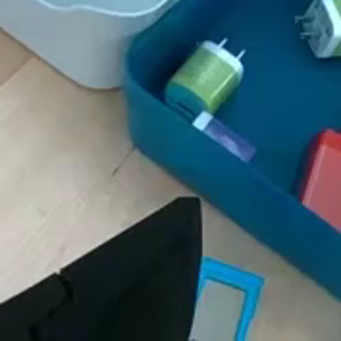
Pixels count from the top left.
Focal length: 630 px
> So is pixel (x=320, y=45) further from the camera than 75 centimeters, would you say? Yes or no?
No
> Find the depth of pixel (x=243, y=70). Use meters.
Depth: 0.375 meters.
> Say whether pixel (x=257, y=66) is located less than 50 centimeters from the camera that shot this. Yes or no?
Yes
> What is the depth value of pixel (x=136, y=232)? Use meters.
About 0.093 meters from the camera.
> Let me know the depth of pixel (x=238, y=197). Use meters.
The depth is 0.310 meters.
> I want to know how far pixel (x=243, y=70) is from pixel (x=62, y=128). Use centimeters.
Estimated: 11.3 centimeters.
